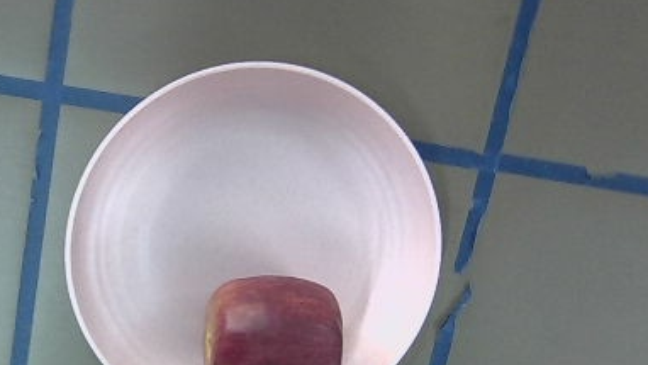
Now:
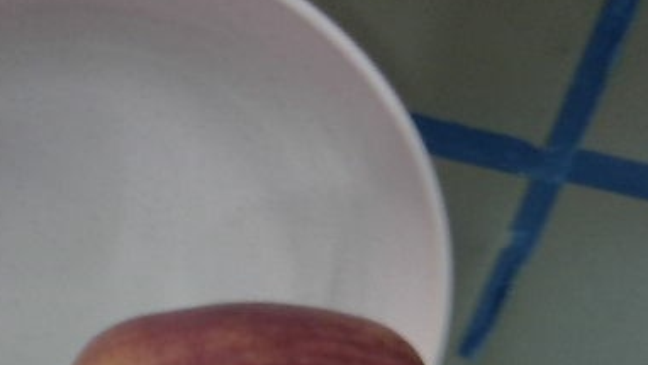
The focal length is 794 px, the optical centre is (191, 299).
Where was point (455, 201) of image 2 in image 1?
[441, 185]
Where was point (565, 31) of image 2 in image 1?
[488, 96]
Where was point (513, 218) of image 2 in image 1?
[473, 193]
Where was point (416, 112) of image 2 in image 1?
[417, 140]
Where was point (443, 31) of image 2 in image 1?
[426, 100]
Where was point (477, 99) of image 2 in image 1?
[447, 132]
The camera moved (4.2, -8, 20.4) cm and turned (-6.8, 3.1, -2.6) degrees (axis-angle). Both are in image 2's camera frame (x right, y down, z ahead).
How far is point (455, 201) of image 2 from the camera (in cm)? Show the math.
Match in image 1: (441, 185)
Lens distortion: small
With the camera's turn undone = (441, 185) rotated by (6.8, -3.1, 2.6) degrees = (407, 100)
Parallax in y = 100 − 201 = -101 px
Pixels from centre = 100 − 299 = -199 px
Depth = (focal length × move down − pixels from centre × move ahead) ÷ parallax = (794 × (-8) − (-199) × 20.4) ÷ (-101) = (-6352 − (-4059.6)) ÷ (-101) = -2292.4 ÷ (-101) = 22.7 cm
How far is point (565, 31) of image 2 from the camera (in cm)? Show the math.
Match in image 1: (488, 96)
Lens distortion: small
With the camera's turn undone = (488, 96) rotated by (6.8, -3.1, 2.6) degrees = (461, 10)
Parallax in x = 461 − 565 = -104 px
Pixels from centre = 461 − 191 = 270 px
Depth = (focal length × move right − pixels from centre × move ahead) ÷ parallax = (794 × 4.2 − 270 × 20.4) ÷ (-104) = (3334.8 − 5508) ÷ (-104) = -2173.2 ÷ (-104) = 20.9 cm
